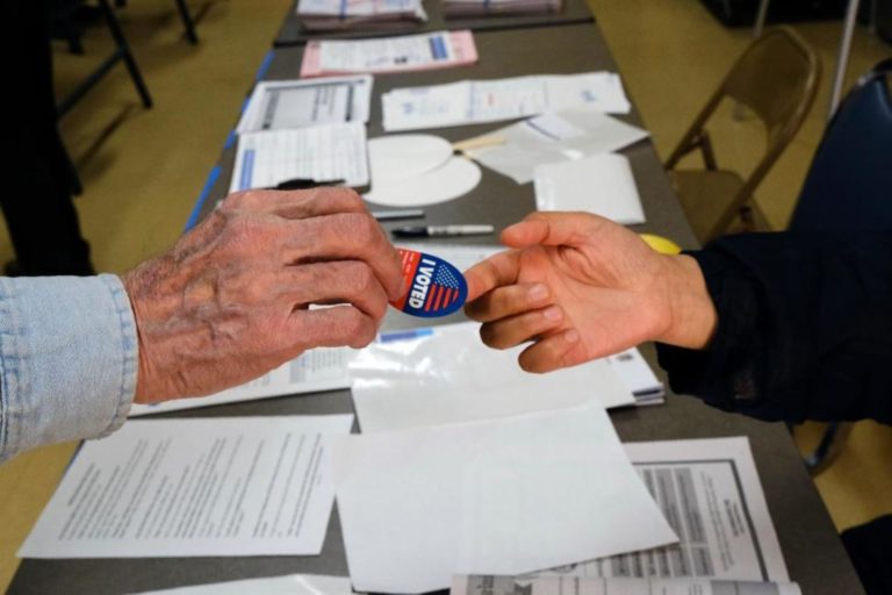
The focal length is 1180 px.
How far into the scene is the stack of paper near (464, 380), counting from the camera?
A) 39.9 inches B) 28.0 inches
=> A
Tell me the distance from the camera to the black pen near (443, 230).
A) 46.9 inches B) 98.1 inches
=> A
